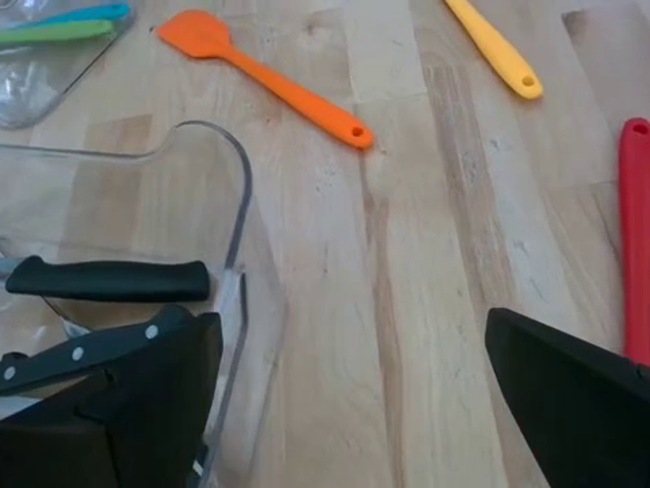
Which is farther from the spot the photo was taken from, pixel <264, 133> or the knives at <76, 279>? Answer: pixel <264, 133>
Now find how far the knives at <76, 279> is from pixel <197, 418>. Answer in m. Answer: 0.159 m
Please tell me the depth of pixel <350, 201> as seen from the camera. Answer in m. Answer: 0.245 m
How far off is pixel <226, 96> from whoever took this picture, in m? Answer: 0.296 m
